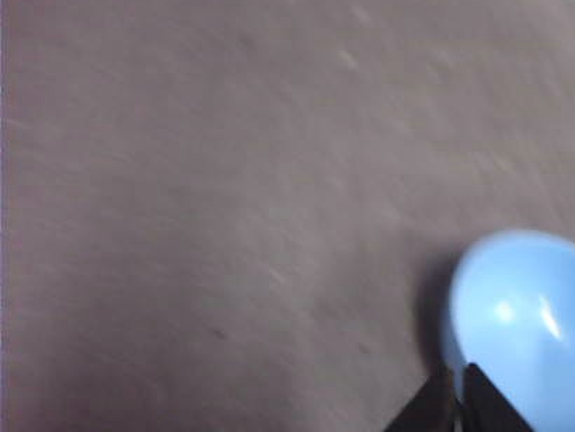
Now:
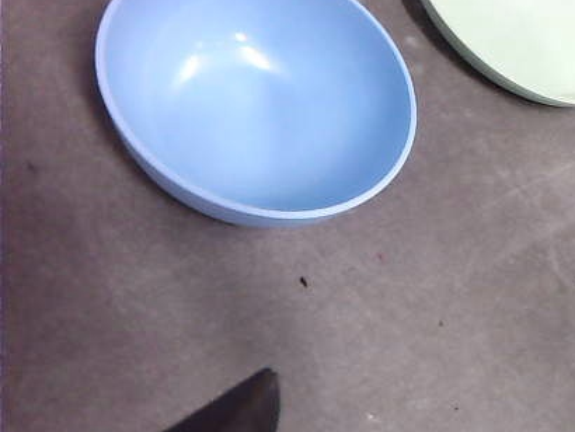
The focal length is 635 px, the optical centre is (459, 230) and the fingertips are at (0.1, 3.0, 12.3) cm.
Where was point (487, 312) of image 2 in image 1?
out of view
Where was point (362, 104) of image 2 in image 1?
out of view
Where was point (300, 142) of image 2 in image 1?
[563, 399]
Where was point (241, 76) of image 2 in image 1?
[536, 336]
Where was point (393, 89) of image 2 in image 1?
out of view
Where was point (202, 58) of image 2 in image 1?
[512, 313]
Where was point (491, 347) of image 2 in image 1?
out of view
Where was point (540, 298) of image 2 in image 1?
out of view
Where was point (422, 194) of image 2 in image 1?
out of view
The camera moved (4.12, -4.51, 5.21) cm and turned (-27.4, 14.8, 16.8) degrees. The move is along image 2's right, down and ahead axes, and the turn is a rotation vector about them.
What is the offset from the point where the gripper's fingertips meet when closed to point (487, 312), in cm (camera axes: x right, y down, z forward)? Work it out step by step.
In image 1: out of view, so can't triangulate
Depth ≈ 35.1 cm
Right of the camera = (x - centre x) * depth / focal length = (487 - 459) * 35.1 / 635 = 1.5 cm
Down from the camera = (y - centre y) * depth / focal length = (312 - 230) * 35.1 / 635 = 4.5 cm
From the fingertips = (right, down, depth) - fingertips = (1.5, 4.5, 35.1) - (0.1, 3.0, 12.3) = (1.4, 1.5, 22.8) cm
Between the fingers? no
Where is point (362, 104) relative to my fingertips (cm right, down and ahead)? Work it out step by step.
In image 1: out of view, so can't triangulate
Depth ≈ 33.1 cm
Right of the camera = (x - centre x) * depth / focal length = (362 - 459) * 33.1 / 635 = -5.1 cm
Down from the camera = (y - centre y) * depth / focal length = (104 - 230) * 33.1 / 635 = -6.6 cm
From the fingertips = (right, down, depth) - fingertips = (-5.1, -6.6, 33.1) - (0.1, 3.0, 12.3) = (-5.2, -9.6, 20.8) cm
Between the fingers? no
